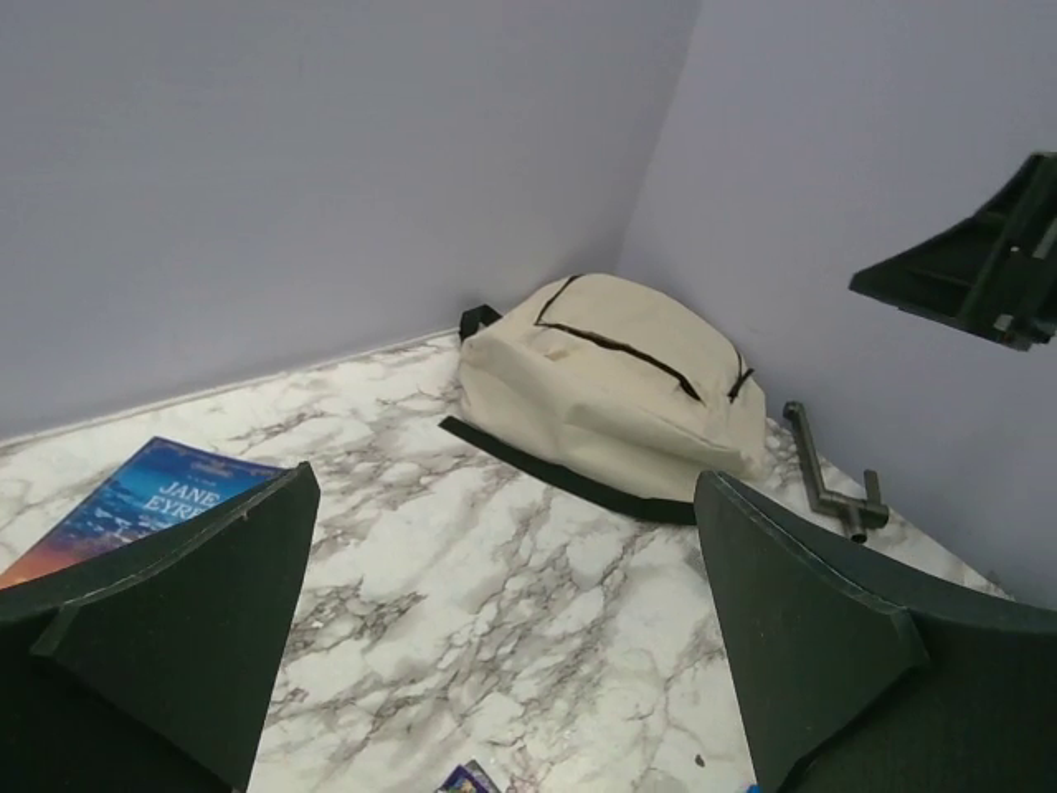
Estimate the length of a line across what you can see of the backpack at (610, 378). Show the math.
Actual size ~ 37.8 cm
Edge pixels: (484, 328), (763, 440)
Size in pixels = sqrt((763 - 484)**2 + (440 - 328)**2) = 301 px
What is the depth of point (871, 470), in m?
0.794
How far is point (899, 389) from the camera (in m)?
0.795
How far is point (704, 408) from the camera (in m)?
0.797
